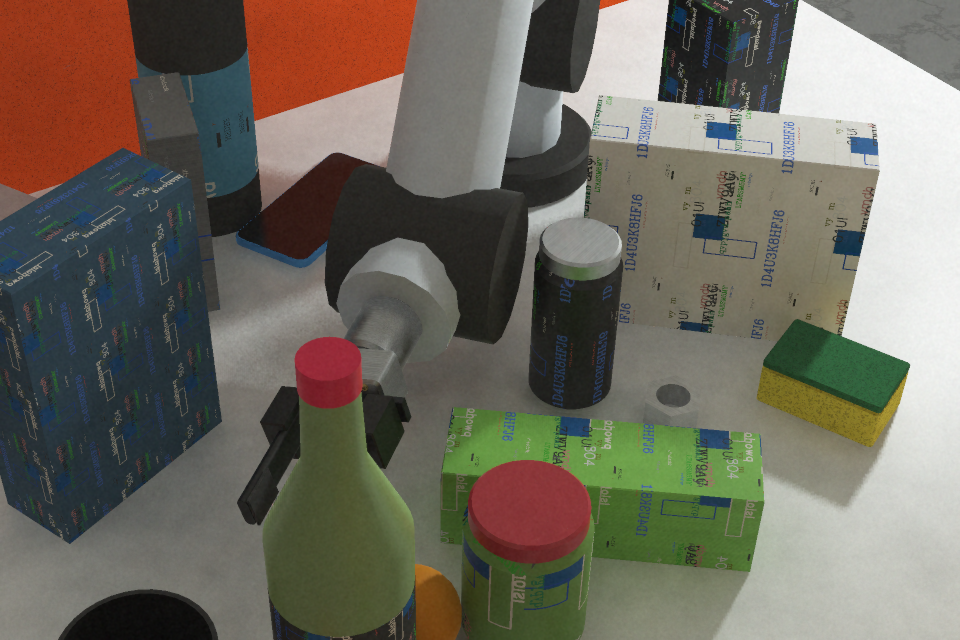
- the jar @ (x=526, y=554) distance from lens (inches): 32.9
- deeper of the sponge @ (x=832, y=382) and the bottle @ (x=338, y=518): sponge
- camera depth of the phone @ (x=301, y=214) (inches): 49.1
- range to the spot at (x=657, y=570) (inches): 38.0
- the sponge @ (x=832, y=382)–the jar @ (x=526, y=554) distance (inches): 12.7
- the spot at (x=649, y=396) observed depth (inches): 41.9
